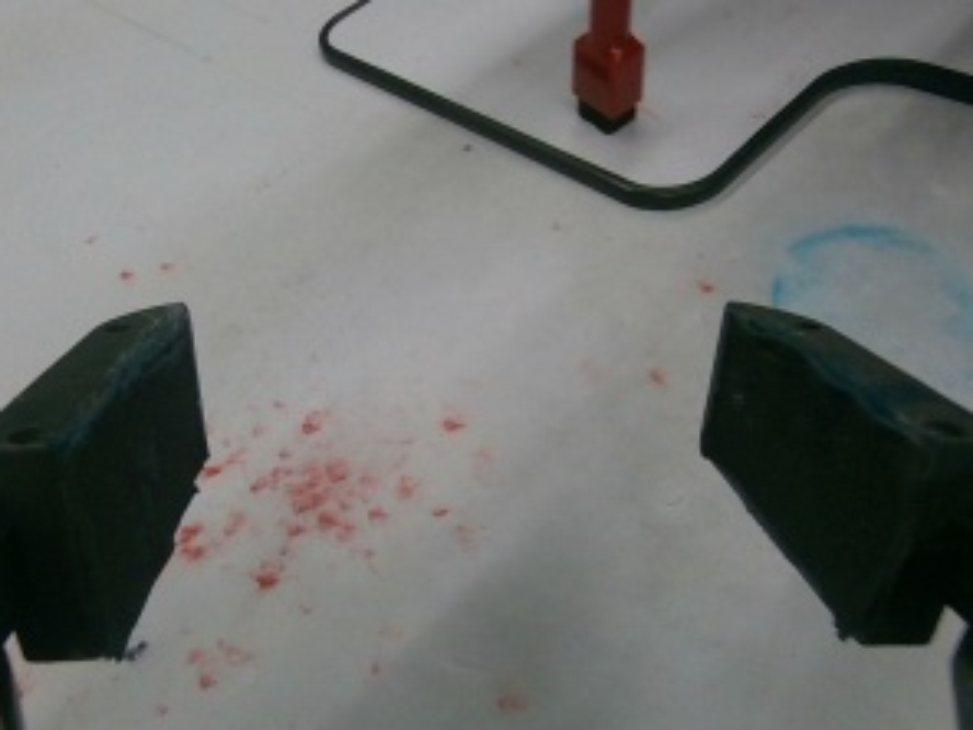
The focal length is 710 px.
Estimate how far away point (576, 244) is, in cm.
18.1
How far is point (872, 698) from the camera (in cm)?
11.3
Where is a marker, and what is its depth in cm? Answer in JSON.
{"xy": [606, 60], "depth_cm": 18.4}
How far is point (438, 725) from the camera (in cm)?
12.1
